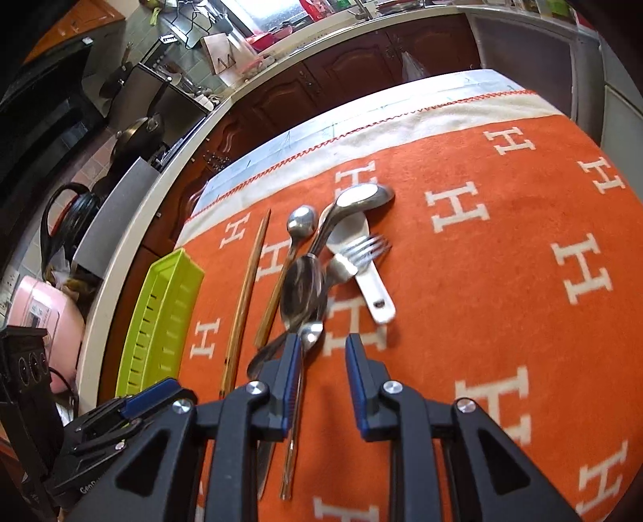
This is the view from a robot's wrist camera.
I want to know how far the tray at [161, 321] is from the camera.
roughly 230 millimetres
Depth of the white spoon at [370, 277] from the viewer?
roughly 158 millimetres
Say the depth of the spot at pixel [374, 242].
roughly 180 millimetres
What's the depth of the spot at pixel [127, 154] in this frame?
roughly 567 millimetres
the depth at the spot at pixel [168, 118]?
roughly 740 millimetres
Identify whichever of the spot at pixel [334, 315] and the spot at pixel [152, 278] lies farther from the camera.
the spot at pixel [152, 278]
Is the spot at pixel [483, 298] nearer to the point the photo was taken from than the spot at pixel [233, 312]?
yes
